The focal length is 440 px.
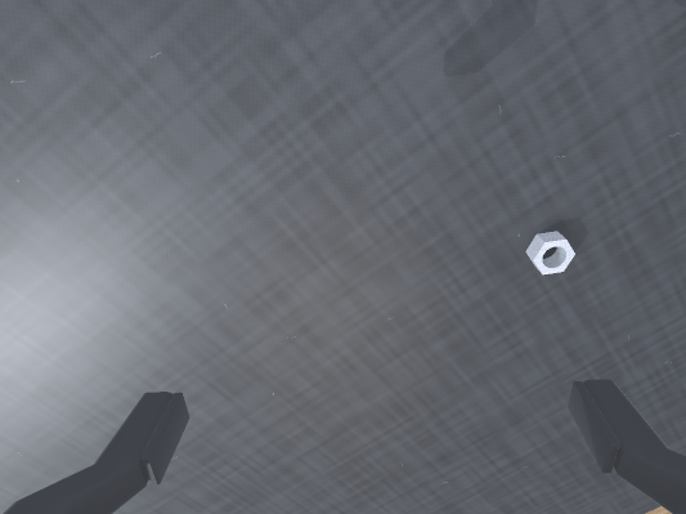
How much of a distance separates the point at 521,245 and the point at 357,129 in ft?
0.352

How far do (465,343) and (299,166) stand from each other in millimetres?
142

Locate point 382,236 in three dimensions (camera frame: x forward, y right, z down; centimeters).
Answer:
(22.5, 2.0, -1.1)

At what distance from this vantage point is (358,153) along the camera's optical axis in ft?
0.671

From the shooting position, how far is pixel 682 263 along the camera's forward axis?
0.788 ft

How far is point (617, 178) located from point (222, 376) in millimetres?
240

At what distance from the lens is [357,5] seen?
176mm

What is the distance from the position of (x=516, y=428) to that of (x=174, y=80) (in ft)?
0.945

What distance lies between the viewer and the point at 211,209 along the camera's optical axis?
8.45 inches

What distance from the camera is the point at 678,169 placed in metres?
0.214

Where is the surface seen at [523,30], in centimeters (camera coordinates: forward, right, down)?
(18.2, 7.7, -9.6)

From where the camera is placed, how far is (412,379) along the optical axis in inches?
10.68

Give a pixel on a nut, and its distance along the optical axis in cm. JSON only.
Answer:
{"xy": [554, 260], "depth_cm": 23.0}

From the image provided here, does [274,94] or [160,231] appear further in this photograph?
[160,231]

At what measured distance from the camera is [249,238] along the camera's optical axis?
0.730 ft

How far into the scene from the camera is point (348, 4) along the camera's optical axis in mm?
176
